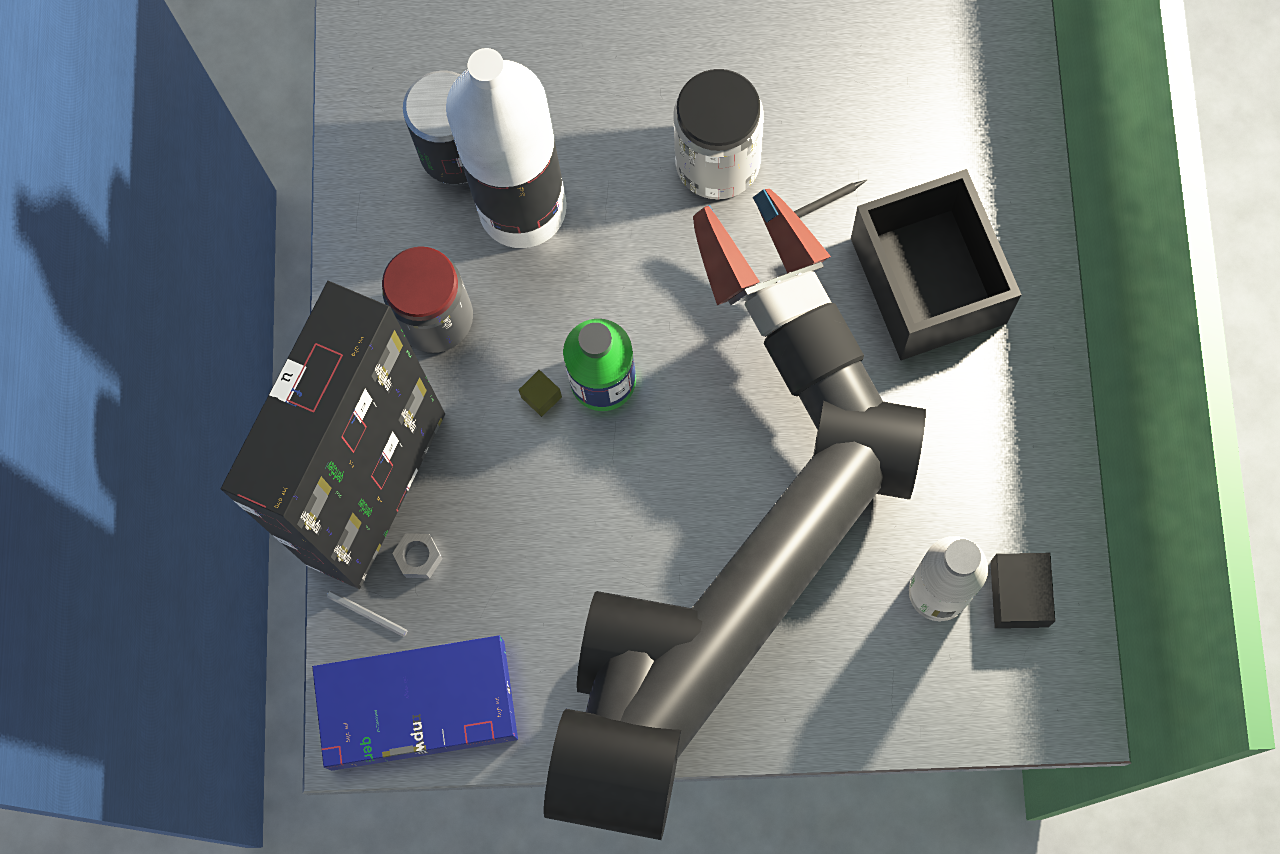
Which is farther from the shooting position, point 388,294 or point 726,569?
point 388,294

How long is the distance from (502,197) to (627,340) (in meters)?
0.175

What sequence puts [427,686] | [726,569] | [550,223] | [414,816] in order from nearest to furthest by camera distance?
[726,569] < [427,686] < [550,223] < [414,816]

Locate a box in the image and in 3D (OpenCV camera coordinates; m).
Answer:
(338, 437), at (-0.241, 0.008, 1.458)

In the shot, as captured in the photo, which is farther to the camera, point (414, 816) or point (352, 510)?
point (414, 816)

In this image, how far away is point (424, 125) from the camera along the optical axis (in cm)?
171.6

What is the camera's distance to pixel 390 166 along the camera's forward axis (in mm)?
1826

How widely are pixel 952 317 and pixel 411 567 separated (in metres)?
0.552

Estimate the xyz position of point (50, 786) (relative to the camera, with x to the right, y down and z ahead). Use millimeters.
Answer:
(-536, 327, 1656)

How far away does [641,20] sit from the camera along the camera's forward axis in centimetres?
185.9

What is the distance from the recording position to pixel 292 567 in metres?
2.542

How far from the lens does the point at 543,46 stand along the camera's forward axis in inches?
73.02

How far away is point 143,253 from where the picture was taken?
201.1cm

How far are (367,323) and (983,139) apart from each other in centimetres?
69.8

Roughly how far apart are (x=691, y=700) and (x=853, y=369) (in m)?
0.365

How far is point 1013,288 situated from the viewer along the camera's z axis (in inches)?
66.15

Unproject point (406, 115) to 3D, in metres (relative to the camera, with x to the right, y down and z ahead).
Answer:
(-0.221, -0.294, 1.721)

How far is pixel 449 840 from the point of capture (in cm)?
243.6
